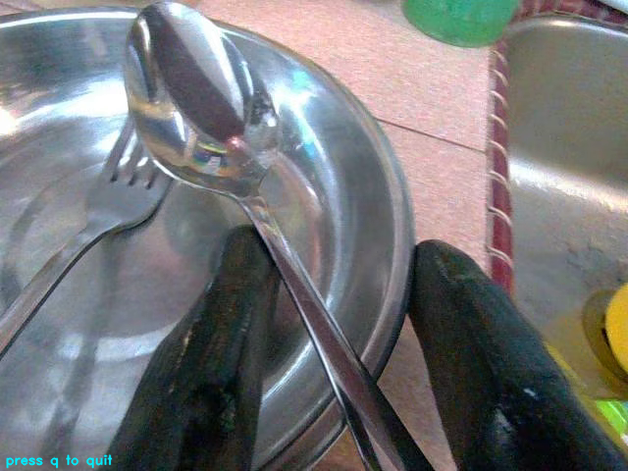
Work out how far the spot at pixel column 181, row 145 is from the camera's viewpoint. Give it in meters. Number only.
0.111
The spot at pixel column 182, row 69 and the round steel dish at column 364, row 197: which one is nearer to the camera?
spot at pixel column 182, row 69
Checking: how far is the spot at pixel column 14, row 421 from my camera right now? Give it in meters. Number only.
0.100
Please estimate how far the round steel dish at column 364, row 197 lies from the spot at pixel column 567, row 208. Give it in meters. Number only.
0.334
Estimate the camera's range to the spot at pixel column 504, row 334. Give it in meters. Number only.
0.064
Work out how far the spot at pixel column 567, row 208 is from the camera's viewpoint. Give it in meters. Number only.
0.377
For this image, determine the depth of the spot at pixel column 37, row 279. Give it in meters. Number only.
0.116
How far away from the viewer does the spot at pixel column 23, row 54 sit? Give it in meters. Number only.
0.139
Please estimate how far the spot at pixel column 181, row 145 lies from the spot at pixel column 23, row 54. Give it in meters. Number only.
0.082
